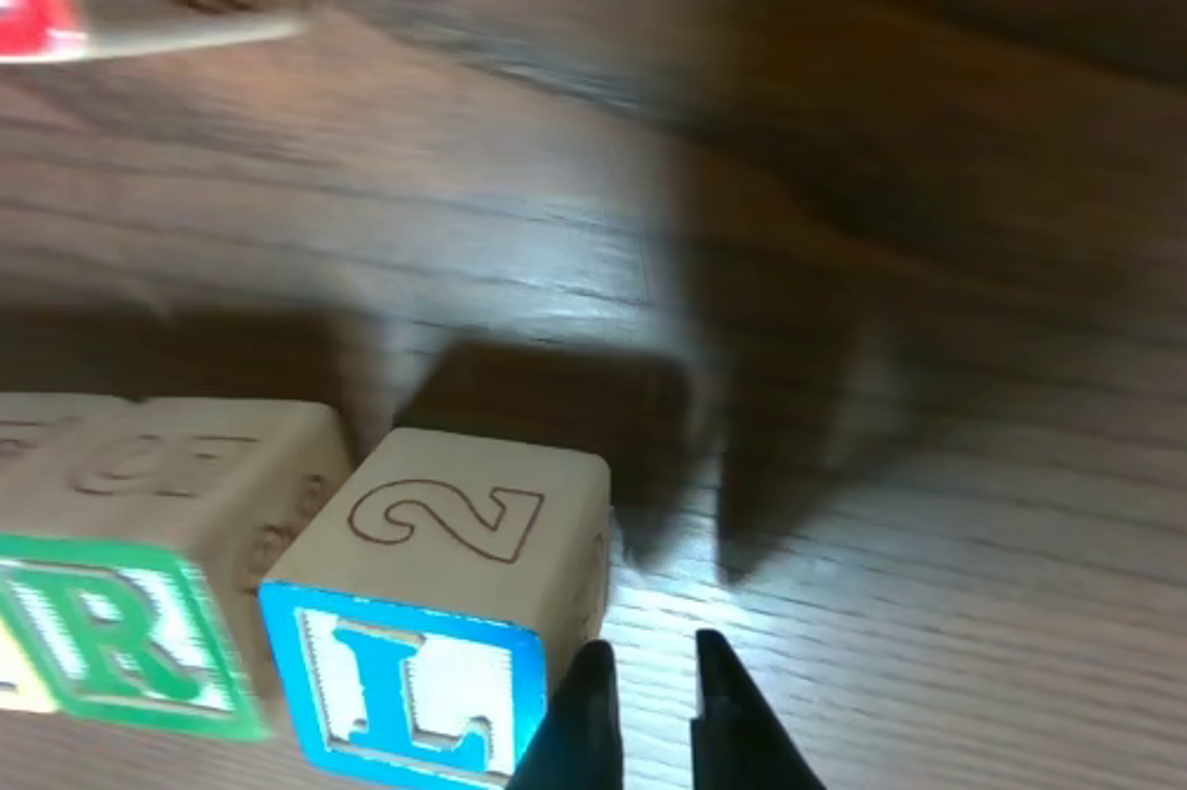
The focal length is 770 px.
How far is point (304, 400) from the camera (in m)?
0.101
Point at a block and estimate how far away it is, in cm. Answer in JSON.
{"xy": [433, 596], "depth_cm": 7.8}
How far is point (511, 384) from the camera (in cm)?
9.4
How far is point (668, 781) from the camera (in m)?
0.128
